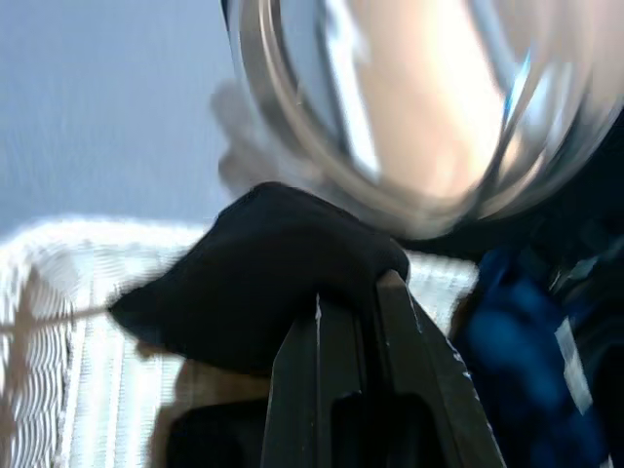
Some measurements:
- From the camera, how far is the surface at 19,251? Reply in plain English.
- 22.2cm.
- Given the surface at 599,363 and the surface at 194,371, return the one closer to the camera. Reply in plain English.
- The surface at 194,371, it seems.
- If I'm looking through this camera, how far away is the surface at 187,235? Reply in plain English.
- Looks like 25.2cm.
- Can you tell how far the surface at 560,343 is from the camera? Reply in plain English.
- It's 29.8cm away.
